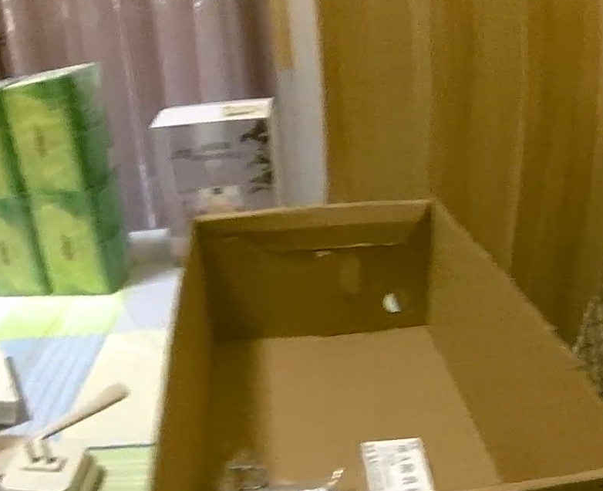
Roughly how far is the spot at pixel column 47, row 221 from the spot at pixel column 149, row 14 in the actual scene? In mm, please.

1041 millimeters

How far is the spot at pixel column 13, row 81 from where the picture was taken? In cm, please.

57.7 centimeters

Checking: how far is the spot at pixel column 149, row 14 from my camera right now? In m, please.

1.443 meters

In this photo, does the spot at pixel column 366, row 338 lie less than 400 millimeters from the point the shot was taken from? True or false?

false

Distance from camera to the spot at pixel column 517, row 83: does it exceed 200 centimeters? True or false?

false

